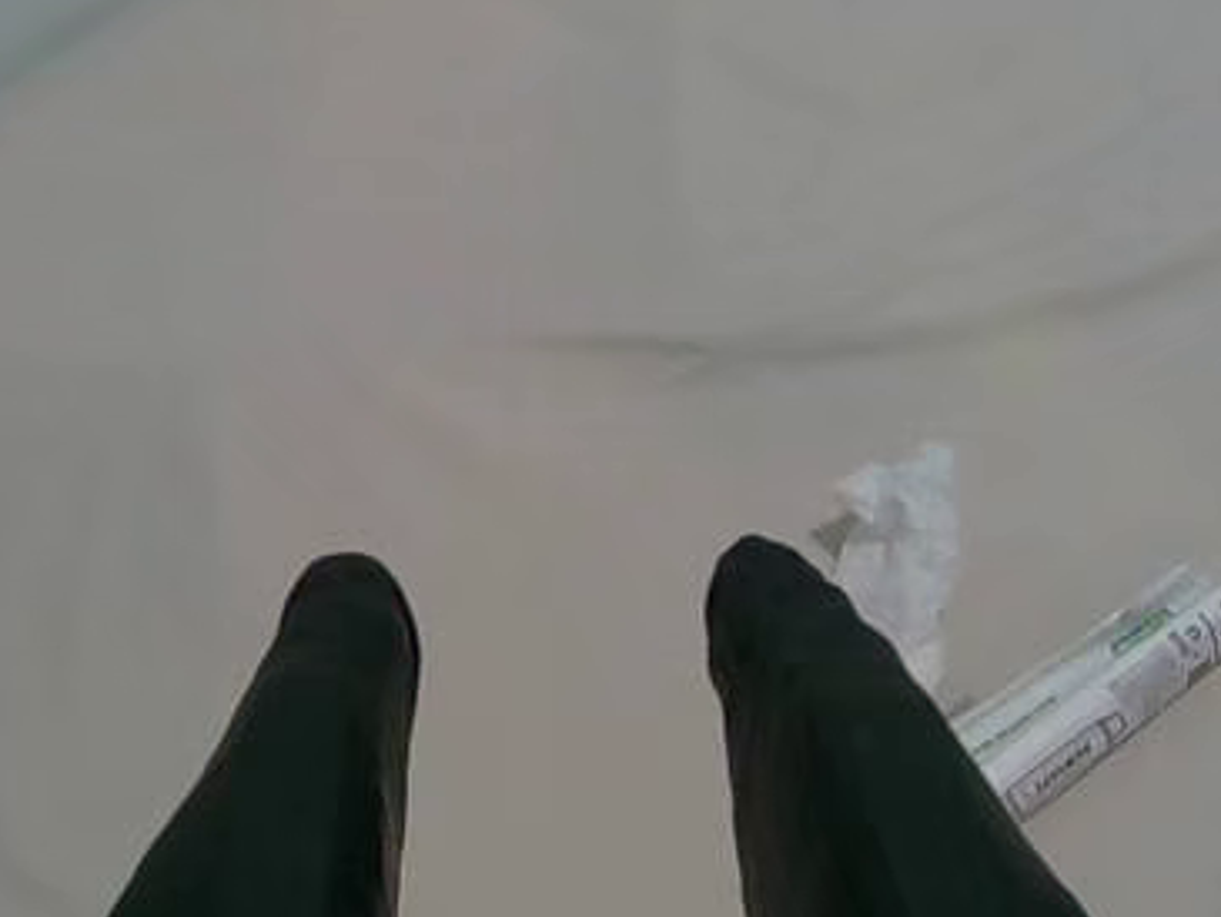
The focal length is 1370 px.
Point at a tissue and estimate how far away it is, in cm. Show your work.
Pixel: (904, 543)
Edge pixels: (811, 548), (953, 569)
Apparent size = sqrt((953 - 811)^2 + (569 - 548)^2) = 144 px
Real size: about 4.7 cm
Depth = focal length * real size / apparent size = 1370 * 4.7 / 144 = 44.7 cm
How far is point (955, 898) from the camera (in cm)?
6.5
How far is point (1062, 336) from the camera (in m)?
0.512
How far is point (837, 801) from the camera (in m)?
0.073
